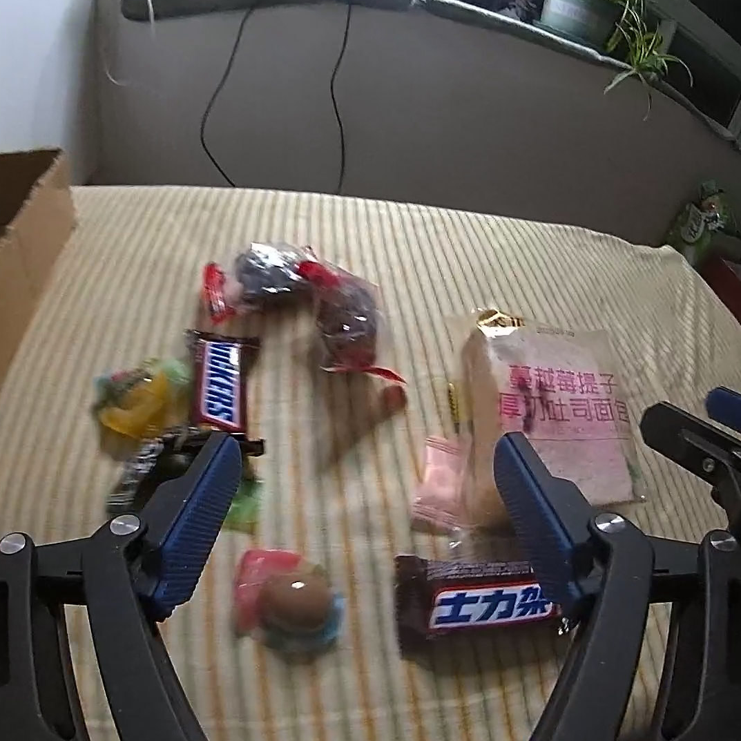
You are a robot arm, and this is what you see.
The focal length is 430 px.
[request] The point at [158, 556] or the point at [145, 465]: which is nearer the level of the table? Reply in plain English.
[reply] The one that's lower is the point at [145, 465].
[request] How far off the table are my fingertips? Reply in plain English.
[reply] The tool tip's height over the table is 0.059 meters.
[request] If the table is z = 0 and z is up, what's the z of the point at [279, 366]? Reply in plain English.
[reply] Measured up from the table, the point at [279, 366] is at 0.000 meters.
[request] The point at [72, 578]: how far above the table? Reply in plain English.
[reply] Relative to the table, the height of the point at [72, 578] is 0.094 meters.
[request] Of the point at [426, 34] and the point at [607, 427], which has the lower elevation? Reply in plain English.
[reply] Of the point at [426, 34] and the point at [607, 427], the point at [607, 427] is lower.
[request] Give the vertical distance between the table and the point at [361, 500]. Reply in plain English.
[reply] Relative to the table, the height of the point at [361, 500] is 0.000 meters.
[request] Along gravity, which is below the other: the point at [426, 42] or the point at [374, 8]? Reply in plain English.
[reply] The one that's lower is the point at [426, 42].
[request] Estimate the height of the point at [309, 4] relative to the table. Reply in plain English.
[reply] The point at [309, 4] is 0.143 meters above the table.
